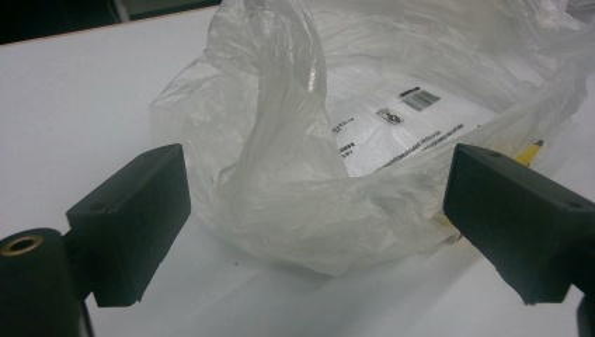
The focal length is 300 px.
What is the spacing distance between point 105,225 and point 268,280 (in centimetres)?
10.8

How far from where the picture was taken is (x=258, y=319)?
0.143m

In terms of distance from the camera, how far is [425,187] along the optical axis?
5.55 inches

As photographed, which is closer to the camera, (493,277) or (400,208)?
(400,208)

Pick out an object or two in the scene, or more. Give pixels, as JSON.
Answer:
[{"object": "plastic bag", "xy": [337, 141]}]

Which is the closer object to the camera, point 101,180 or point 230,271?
point 230,271

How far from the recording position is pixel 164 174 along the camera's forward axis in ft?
0.276

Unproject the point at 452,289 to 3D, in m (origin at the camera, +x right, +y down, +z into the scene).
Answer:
(0.082, 0.064, 0.159)

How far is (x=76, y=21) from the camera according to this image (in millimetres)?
1369

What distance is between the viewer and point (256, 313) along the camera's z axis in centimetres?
14.5

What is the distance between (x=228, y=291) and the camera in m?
0.152

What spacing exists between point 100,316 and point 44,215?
0.077 metres

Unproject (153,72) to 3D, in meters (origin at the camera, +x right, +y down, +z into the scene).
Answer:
(-0.139, -0.094, 0.296)

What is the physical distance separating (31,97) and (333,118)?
255 mm

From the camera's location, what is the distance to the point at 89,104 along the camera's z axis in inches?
9.95

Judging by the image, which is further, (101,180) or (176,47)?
(176,47)

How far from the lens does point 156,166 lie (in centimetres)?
8.2
